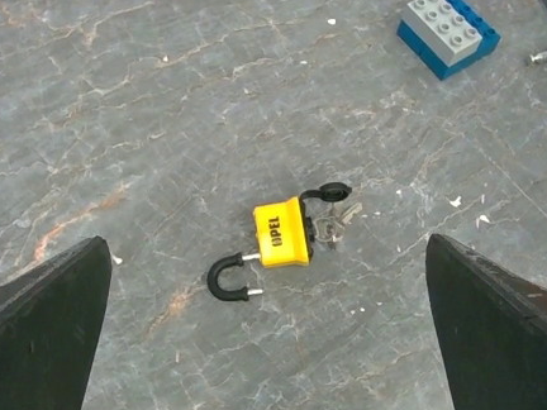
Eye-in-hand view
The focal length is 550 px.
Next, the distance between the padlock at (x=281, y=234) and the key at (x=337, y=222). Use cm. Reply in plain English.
The real-world distance between the padlock at (x=281, y=234) and the key at (x=337, y=222) is approximately 5.5 cm.

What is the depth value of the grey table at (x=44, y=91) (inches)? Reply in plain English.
Measured from the camera, the grey table at (x=44, y=91) is 18.4 in away.

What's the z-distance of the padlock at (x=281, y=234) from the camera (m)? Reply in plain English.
The padlock at (x=281, y=234) is at a depth of 0.395 m.

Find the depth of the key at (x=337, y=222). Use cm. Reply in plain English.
The distance between the lens and the key at (x=337, y=222) is 42.7 cm.

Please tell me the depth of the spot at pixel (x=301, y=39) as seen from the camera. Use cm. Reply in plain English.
The camera is separated from the spot at pixel (x=301, y=39) by 49.6 cm.

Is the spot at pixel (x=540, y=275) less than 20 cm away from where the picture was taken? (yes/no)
No.

